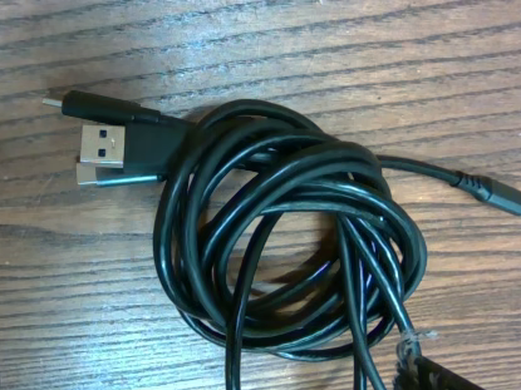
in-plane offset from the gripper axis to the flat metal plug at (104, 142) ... left: 28 millimeters and up: 42 millimeters
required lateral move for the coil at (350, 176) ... right
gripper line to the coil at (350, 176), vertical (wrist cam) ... up: 29 millimeters
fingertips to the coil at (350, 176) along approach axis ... 54 millimeters
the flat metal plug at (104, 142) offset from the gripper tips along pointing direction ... 47 millimeters
